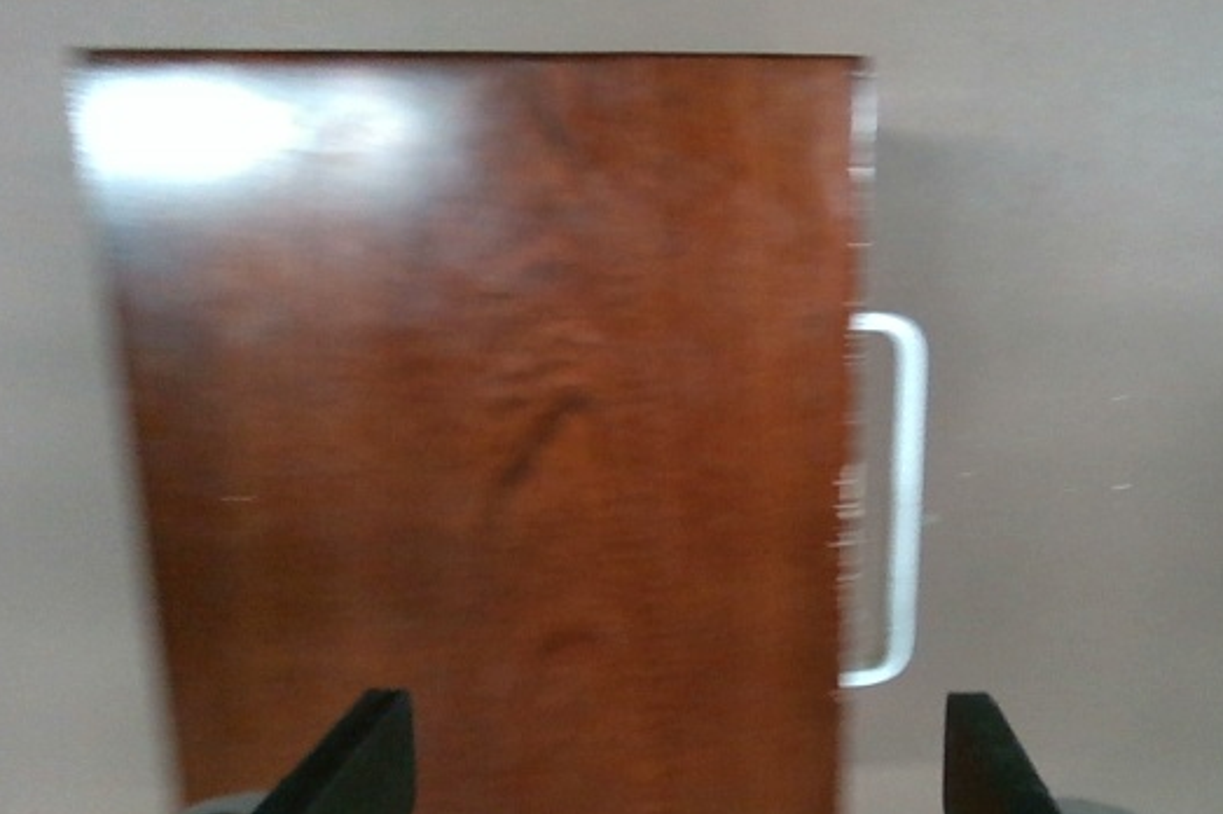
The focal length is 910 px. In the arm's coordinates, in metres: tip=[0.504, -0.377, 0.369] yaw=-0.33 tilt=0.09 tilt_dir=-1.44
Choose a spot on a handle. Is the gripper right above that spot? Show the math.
Handle: at (910, 356)
Going straight down, the gripper lands at: (687, 495)
Error right in the picture ~ 0.129 m
Error up in the picture ~ 0.021 m
Picture right, in the arm's axes = (cos(yaw), sin(yaw)) = (cos(-0.33), sin(-0.33)) = (0.946, -0.324)
Picture up, in the arm's axes = (-sin(yaw), cos(yaw)) = (0.324, 0.946)
Move = error right * picture right + error up * picture up = 0.129 * (0.946, -0.324) + 0.021 * (0.324, 0.946) = (0.129, -0.022) m
Target = tip + move = (0.504, -0.377) + (0.129, -0.022) = (0.633, -0.399) m
Distance to move = sqrt(0.129**2 + (-0.022)**2) = 0.131 m
Lined up (within 0.02 m)? 0.131 >= 0.02, so no
